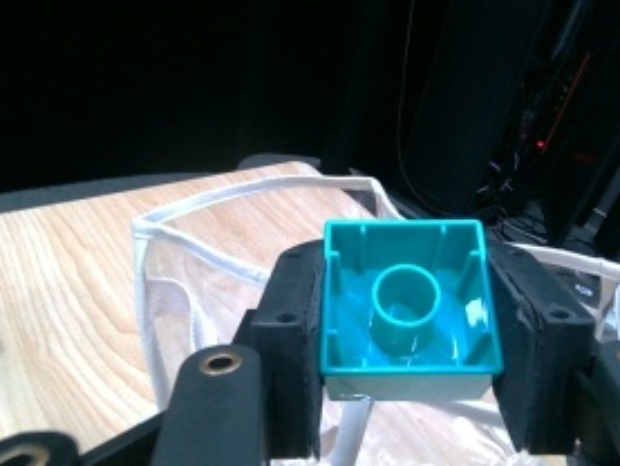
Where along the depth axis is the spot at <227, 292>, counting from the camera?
The depth is 10.8 inches.

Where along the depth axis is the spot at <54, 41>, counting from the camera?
The depth is 51.1 inches.

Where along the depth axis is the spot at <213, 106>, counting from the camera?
The depth is 62.6 inches.

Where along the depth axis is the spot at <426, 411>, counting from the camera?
The depth is 16.2 inches.

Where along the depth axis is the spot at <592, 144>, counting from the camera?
The depth is 61.8 inches.

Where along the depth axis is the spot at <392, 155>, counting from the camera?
The depth is 69.6 inches.

